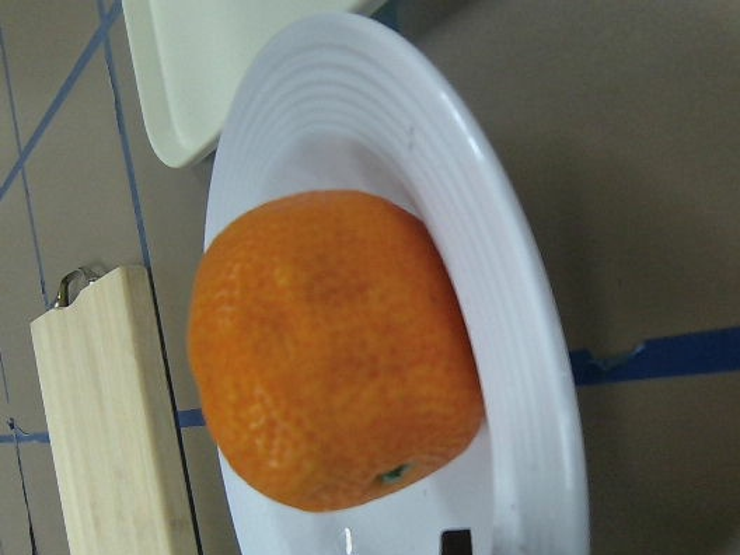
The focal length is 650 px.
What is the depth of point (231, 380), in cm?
13.2
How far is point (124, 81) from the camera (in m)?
0.379
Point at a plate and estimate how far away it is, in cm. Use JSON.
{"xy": [341, 108], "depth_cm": 16.0}
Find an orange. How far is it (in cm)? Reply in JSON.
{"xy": [331, 358], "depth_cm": 12.8}
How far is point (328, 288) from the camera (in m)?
0.132
